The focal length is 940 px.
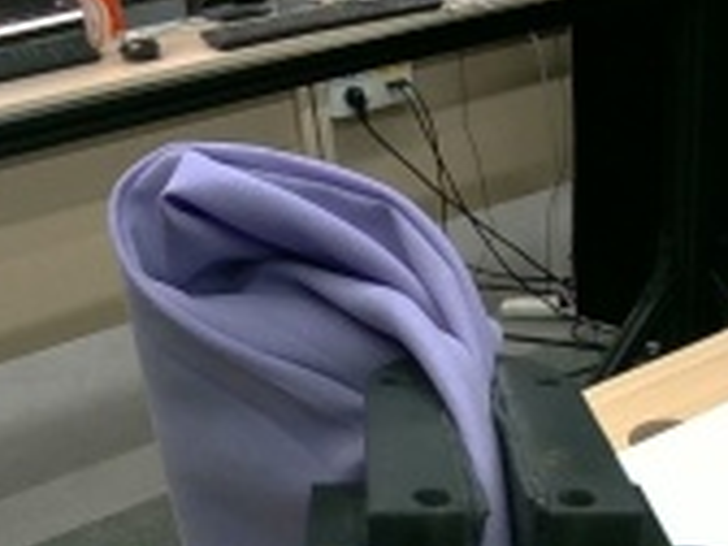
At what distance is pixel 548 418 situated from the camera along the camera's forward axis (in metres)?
0.10

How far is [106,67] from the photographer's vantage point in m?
1.74

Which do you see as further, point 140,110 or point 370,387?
point 140,110

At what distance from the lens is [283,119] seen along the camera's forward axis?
1749 mm

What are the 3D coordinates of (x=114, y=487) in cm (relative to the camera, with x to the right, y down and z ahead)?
(-49.5, 42.8, 184.5)

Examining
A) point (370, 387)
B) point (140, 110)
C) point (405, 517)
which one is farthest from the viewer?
point (140, 110)

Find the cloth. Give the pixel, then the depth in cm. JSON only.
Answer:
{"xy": [305, 344], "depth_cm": 12.7}

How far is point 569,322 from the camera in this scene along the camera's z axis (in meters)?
2.08

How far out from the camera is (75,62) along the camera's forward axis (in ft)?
5.87

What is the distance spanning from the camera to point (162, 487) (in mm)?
1822

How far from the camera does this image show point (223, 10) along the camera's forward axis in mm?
2100

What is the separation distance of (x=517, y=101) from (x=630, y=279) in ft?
1.49

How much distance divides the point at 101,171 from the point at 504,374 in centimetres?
160.4

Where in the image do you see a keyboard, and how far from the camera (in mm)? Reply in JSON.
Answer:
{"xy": [322, 15], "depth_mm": 1809}

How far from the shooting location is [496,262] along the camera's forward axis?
2.11 metres

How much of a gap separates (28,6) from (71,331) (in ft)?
2.07

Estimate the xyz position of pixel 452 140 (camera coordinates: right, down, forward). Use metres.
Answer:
(0.177, -0.257, 1.896)

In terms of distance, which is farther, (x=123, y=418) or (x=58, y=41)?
(x=123, y=418)

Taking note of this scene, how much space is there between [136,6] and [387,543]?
2127 mm
